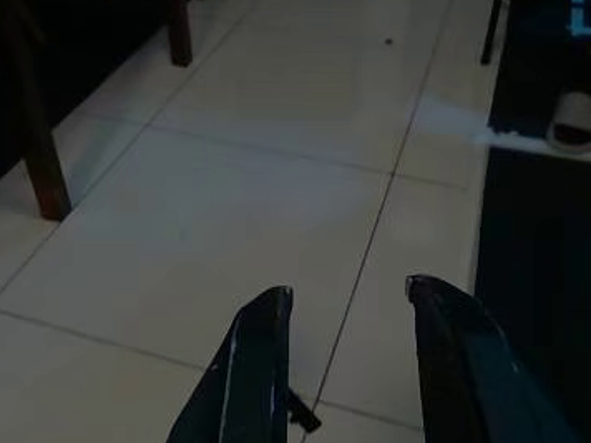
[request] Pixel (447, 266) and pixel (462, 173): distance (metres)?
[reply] The Euclidean distance from pixel (447, 266) to pixel (462, 173) measures 0.24 m.
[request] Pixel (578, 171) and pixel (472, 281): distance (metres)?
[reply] The Euclidean distance from pixel (578, 171) to pixel (472, 281) measures 0.37 m.
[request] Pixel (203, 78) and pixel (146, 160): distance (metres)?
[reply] The Euclidean distance from pixel (203, 78) to pixel (146, 160) measures 0.30 m.
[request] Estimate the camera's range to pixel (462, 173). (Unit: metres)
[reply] In camera coordinates, pixel (462, 173) has a depth of 1.24 m.
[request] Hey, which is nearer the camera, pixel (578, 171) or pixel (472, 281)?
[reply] Of pixel (578, 171) and pixel (472, 281), the shallower in depth is pixel (472, 281).
